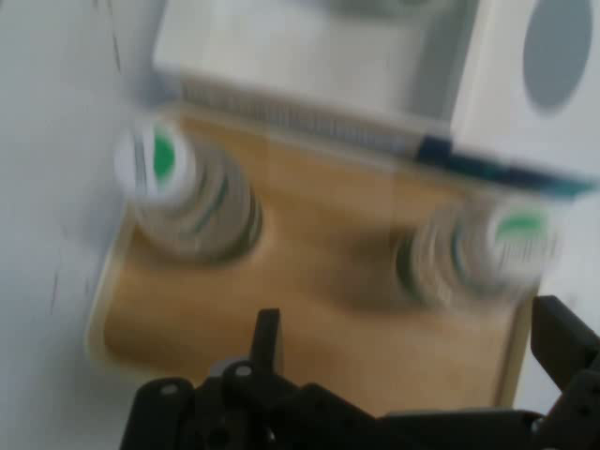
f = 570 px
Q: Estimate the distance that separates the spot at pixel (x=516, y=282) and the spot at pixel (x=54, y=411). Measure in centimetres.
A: 33.7 centimetres
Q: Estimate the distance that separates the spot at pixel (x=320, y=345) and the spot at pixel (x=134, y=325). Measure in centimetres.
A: 13.8 centimetres
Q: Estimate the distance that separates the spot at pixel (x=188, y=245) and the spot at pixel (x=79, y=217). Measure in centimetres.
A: 17.5 centimetres
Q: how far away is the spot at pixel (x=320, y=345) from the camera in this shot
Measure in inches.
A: 16.3 inches
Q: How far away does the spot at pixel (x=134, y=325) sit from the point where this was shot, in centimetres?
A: 42.3 centimetres
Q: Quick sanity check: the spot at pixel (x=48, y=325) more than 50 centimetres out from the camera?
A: No
